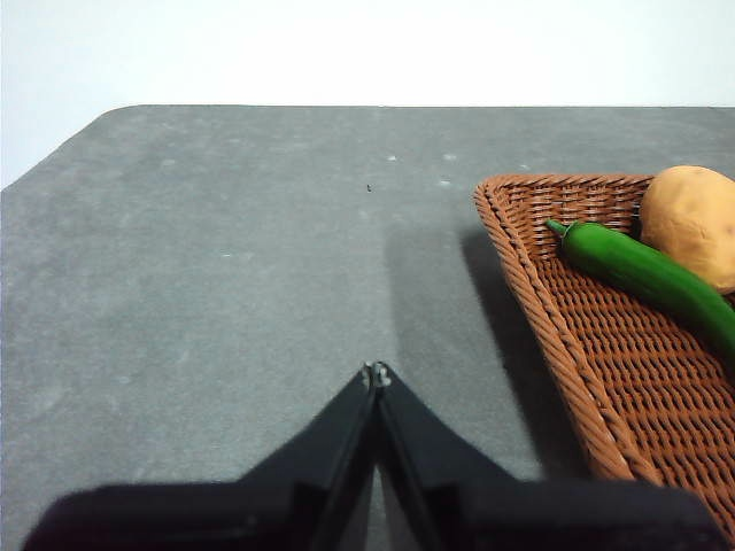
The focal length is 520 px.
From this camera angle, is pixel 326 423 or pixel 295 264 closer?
pixel 326 423

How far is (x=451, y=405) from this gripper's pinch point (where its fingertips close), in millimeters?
155

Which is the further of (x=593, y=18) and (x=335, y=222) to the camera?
(x=593, y=18)

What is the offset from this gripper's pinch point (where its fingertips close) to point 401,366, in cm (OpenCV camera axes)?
(1.5, 2.5, 16.8)

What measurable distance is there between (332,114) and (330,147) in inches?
5.02

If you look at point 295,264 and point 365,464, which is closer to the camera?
point 365,464

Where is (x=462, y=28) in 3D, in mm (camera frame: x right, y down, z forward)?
(113, -328, 693)

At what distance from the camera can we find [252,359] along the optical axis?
0.991ft

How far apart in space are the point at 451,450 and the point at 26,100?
2.640ft

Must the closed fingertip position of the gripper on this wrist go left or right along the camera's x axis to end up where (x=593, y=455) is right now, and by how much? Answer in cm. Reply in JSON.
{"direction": "right", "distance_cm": 7.7}

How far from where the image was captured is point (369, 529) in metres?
0.22

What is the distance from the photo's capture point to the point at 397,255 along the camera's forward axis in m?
0.40

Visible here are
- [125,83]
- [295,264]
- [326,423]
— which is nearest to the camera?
[326,423]

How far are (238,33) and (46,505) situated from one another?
61.1 centimetres

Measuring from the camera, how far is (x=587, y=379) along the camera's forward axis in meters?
0.21

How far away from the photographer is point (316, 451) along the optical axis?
8.7 cm

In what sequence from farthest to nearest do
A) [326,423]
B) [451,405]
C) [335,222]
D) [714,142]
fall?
[714,142]
[335,222]
[451,405]
[326,423]

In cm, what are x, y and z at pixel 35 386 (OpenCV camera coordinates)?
(-18.3, 5.9, 28.1)

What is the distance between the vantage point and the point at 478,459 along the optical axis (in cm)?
8.4

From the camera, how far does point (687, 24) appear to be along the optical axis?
0.71 meters

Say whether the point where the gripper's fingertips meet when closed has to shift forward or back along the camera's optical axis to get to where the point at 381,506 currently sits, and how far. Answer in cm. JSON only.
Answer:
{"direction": "forward", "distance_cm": 9.5}

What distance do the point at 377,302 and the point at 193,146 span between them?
353mm

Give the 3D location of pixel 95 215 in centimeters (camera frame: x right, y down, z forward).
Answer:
(-23.8, -5.2, 44.5)

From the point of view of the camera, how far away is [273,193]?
49.1 centimetres

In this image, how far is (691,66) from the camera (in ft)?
2.43

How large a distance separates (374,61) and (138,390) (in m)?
0.57

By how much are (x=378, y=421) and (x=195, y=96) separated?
2.306 ft
